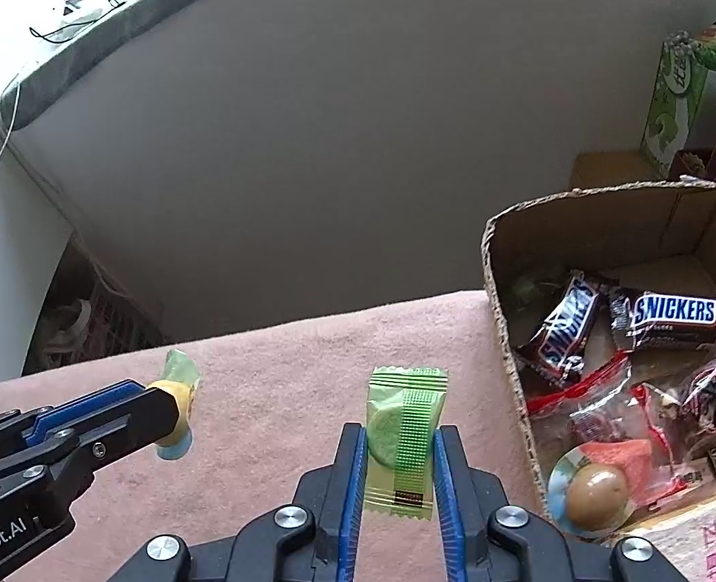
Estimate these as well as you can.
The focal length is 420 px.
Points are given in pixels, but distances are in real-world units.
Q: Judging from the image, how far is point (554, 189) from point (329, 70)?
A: 48.4 cm
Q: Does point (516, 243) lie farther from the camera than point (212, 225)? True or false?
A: False
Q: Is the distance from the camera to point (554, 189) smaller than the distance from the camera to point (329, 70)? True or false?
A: False
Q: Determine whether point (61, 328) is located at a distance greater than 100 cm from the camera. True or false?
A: False
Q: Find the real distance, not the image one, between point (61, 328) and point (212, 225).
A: 41.5 cm
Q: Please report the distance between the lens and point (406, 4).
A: 46.2 cm
